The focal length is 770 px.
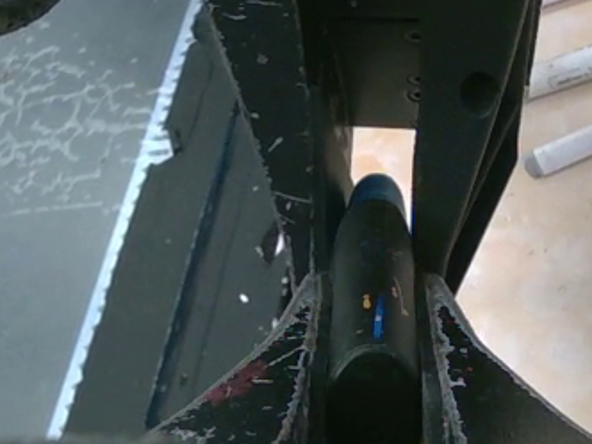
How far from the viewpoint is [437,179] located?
158 mm

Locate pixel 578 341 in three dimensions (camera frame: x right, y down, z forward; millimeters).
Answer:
(114, 48, 301)

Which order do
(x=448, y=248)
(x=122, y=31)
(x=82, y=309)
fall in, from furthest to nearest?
(x=122, y=31) → (x=82, y=309) → (x=448, y=248)

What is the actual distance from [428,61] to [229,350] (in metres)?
0.27

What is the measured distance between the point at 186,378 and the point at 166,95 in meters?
0.19

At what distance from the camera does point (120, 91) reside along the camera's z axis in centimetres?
52.8

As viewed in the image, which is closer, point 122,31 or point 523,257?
point 523,257

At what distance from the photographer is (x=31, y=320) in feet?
1.55

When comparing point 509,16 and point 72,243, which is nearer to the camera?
point 509,16

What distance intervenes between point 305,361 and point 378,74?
0.339 ft

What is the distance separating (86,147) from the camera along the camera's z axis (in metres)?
0.52

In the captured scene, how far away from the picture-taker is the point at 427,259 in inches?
6.48

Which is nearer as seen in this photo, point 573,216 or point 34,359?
point 573,216

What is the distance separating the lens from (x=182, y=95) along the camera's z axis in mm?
492

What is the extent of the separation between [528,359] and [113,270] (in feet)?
0.81

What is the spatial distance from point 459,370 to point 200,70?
1.377 ft

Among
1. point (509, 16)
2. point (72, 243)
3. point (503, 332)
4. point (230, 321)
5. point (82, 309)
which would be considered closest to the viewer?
point (509, 16)

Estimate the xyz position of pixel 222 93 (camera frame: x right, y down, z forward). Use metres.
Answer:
(-0.043, -0.078, 0.473)

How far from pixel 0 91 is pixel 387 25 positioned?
1.638ft

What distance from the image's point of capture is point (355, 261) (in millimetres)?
139

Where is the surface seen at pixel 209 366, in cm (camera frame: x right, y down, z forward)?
(-4.1, 7.1, 39.3)

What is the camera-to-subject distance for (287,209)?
0.17 meters

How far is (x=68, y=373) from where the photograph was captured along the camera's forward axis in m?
0.44
